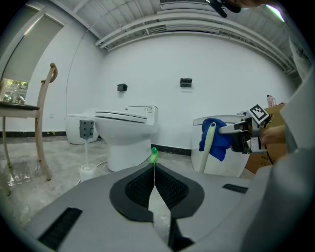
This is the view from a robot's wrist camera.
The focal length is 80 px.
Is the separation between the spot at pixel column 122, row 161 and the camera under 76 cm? Yes
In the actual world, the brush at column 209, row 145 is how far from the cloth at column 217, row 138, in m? About 0.041 m, straight-line.
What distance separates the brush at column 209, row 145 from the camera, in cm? About 23.8 cm from the camera.
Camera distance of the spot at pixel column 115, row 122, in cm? Looks like 40.4 cm.
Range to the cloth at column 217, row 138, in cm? It's about 23.7 cm away.
